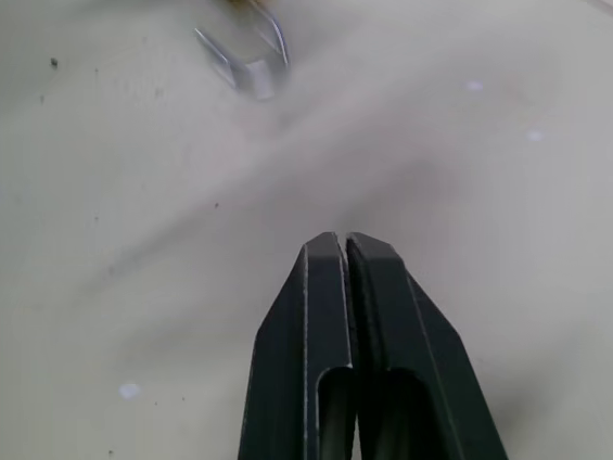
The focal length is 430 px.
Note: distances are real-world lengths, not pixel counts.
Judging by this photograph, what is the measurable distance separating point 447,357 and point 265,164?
4.91 inches

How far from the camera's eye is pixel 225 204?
0.541ft

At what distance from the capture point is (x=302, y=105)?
186 millimetres

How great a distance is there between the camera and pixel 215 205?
0.165 m

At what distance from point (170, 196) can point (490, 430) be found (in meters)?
0.139

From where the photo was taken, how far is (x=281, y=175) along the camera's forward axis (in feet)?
0.561

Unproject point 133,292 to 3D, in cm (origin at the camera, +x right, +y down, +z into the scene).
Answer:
(-6.0, 2.2, 14.8)

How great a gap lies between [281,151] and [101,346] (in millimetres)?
98

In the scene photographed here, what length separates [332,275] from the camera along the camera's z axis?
0.249ft

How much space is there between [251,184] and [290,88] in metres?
0.052

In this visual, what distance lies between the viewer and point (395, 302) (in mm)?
69

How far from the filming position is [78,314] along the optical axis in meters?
0.145

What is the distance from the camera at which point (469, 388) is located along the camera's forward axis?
0.200ft

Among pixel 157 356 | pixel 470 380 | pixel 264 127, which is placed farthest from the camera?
pixel 264 127

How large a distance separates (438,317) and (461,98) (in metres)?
0.151

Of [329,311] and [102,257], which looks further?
[102,257]

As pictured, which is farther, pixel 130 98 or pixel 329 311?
pixel 130 98

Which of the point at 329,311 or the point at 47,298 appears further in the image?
the point at 47,298

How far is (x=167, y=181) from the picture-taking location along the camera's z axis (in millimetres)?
170

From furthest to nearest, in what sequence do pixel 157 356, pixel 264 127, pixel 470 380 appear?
1. pixel 264 127
2. pixel 157 356
3. pixel 470 380

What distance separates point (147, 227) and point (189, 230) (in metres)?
0.016

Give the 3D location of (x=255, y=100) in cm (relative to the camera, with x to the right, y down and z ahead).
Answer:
(-2.2, -5.7, 18.7)

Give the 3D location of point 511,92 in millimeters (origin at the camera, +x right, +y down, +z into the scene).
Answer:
(94, -63, 195)
